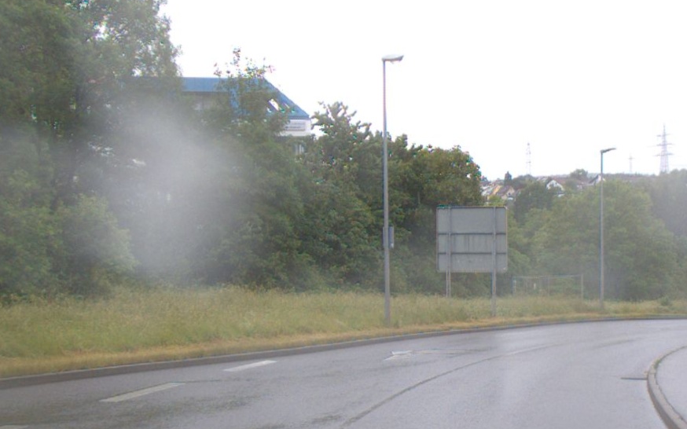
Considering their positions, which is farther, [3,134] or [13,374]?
[3,134]

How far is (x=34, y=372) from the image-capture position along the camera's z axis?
18.8 metres

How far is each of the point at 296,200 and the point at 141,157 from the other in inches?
575

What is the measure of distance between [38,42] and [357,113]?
40.4 meters

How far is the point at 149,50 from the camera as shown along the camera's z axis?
165ft

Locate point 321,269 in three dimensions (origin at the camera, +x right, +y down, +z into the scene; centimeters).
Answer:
(-110, 277, 6646)

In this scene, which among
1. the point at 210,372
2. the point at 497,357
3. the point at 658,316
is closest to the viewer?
the point at 210,372

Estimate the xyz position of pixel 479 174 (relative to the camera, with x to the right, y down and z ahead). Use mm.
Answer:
(8418, -2386, 78648)

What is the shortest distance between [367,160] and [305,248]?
32.6 ft

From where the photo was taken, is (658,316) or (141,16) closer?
(141,16)

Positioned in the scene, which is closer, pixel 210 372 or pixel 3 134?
pixel 210 372

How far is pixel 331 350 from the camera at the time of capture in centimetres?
2969

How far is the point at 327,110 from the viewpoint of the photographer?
74267mm

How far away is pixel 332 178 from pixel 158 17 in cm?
2029

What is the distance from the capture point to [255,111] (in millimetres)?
64817

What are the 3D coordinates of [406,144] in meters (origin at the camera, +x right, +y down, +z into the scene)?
(3.88, -4.08, 77.96)

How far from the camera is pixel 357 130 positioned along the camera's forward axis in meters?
73.4

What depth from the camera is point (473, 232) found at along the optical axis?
51182 mm

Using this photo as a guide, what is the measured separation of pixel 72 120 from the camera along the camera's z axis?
50.0 metres

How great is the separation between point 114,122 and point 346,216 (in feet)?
67.8

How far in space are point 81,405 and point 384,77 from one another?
78.9ft

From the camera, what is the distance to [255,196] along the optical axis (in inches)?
2495

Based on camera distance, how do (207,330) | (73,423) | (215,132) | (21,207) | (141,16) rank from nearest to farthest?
(73,423)
(207,330)
(21,207)
(141,16)
(215,132)
